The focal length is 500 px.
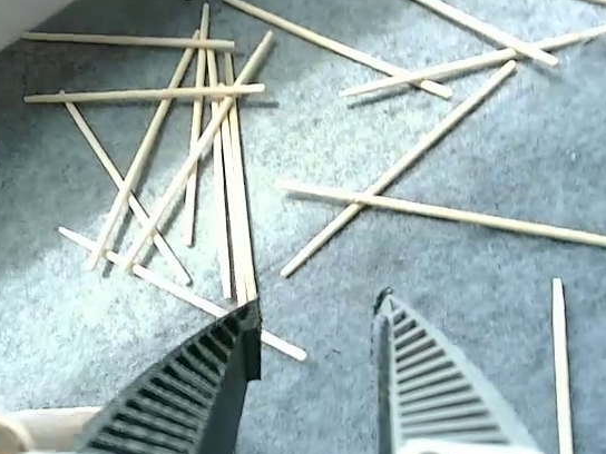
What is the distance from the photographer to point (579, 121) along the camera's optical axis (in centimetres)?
29.9

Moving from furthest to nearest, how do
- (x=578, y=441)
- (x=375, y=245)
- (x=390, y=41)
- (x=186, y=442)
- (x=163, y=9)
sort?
1. (x=163, y=9)
2. (x=390, y=41)
3. (x=375, y=245)
4. (x=578, y=441)
5. (x=186, y=442)

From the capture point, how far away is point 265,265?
303mm

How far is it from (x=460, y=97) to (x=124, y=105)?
0.763 ft

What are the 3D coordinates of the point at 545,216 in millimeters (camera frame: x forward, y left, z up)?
(284, -134, 6)

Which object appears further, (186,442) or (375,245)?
(375,245)

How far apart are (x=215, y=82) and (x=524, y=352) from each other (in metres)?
0.26

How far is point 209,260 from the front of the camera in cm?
31.1

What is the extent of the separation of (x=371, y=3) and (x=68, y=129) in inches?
9.25

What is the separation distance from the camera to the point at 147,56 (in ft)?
1.24

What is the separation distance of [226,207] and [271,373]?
0.353 ft

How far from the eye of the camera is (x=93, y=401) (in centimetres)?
29.5

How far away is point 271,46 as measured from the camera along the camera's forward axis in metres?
0.36

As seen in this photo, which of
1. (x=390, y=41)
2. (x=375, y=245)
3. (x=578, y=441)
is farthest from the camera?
(x=390, y=41)

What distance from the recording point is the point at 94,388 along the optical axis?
0.975 feet

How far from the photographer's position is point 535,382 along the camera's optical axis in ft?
0.84

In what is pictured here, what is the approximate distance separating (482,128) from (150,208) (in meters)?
0.21

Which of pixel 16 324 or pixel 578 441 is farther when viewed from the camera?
pixel 16 324

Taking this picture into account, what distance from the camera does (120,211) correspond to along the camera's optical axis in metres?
0.33

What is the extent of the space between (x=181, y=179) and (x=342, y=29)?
0.501 ft

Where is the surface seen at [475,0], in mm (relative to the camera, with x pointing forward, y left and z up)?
(342, -114, 150)

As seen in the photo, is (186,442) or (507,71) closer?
(186,442)

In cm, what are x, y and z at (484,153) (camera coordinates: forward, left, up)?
(30.3, -10.7, 4.4)
